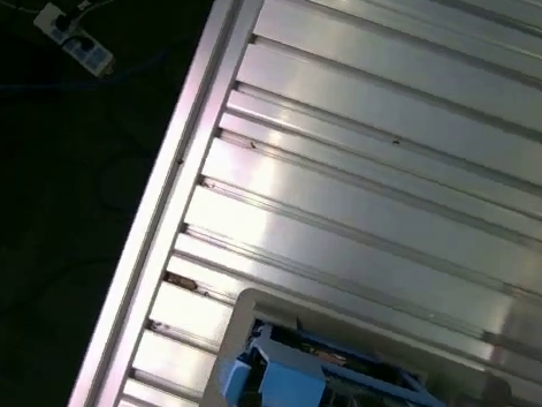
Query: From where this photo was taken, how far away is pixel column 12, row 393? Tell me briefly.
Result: The distance between the lens and pixel column 12, row 393 is 118.2 cm.
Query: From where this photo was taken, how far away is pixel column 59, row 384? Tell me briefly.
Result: The distance between the lens and pixel column 59, row 384 is 117.7 cm.
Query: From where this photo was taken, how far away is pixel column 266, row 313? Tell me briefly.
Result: The distance between the lens and pixel column 266, row 313 is 34.3 cm.
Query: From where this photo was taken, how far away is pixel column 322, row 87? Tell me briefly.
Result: The distance between the lens and pixel column 322, row 87 is 36.8 cm.
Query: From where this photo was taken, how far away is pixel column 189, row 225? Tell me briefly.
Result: The distance between the lens and pixel column 189, row 225 is 36.4 cm.
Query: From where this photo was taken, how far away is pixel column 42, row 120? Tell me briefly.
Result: The distance between the lens and pixel column 42, row 120 is 124.8 cm.
